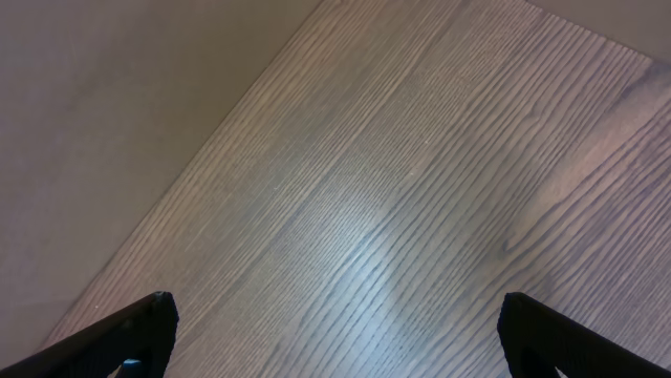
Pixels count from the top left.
The photo places the spot at pixel x=252, y=104 at a depth of 46.8 centimetres.
Between the spot at pixel x=250, y=270 and the spot at pixel x=50, y=54, the greater distance from the camera belongs to the spot at pixel x=250, y=270.
The photo places the spot at pixel x=218, y=361 at a depth of 40.4 centimetres.
The distance from the spot at pixel x=252, y=104 to the spot at pixel x=317, y=307 is 27.9 centimetres.
Taking depth into account, the spot at pixel x=250, y=270 and the spot at pixel x=50, y=54 are 28.5 centimetres apart.
The camera sees the spot at pixel x=186, y=222 at a depth of 45.4 centimetres.
The distance from the camera to the spot at pixel x=317, y=307 is 38.9 centimetres.
By my estimate, the spot at pixel x=582, y=320 is 32.5 centimetres from the camera.
